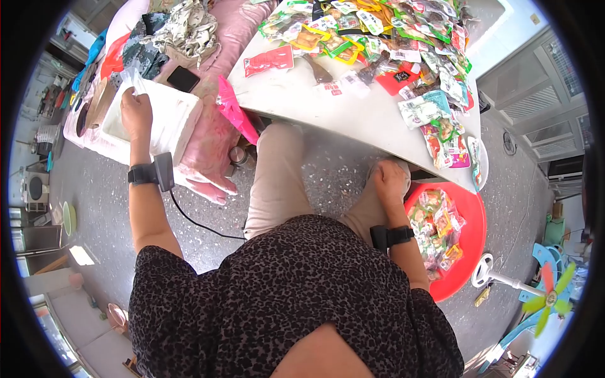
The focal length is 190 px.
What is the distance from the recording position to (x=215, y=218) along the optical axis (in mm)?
887

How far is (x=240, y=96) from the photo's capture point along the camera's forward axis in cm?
43.3

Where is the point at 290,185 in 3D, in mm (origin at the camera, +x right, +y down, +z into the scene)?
(-32, -10, 467)

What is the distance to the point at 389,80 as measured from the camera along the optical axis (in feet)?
1.35

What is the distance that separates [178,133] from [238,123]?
0.17 metres

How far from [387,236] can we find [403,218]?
54 millimetres

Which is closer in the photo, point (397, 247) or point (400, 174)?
point (397, 247)

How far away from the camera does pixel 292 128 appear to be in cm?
47.0

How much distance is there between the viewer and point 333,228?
36.0 centimetres

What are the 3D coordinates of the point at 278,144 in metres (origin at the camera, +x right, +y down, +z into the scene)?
(-0.058, -0.104, 0.435)

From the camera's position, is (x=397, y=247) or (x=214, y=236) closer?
(x=397, y=247)

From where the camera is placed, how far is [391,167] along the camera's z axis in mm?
402

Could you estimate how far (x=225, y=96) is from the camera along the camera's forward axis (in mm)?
433

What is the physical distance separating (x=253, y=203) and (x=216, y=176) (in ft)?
0.79

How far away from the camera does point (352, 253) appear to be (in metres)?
0.26

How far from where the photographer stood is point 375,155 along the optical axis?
0.88 meters

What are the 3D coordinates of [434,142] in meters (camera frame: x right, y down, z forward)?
(0.335, -0.119, 0.401)

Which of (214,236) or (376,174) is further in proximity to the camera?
(214,236)

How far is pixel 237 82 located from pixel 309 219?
1.313ft

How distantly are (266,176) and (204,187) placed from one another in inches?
12.29

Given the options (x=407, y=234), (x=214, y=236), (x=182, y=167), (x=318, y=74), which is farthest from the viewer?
(x=214, y=236)

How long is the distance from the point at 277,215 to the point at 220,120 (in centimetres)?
37.0

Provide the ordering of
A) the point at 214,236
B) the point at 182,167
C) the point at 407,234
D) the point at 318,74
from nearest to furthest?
the point at 407,234 < the point at 318,74 < the point at 182,167 < the point at 214,236
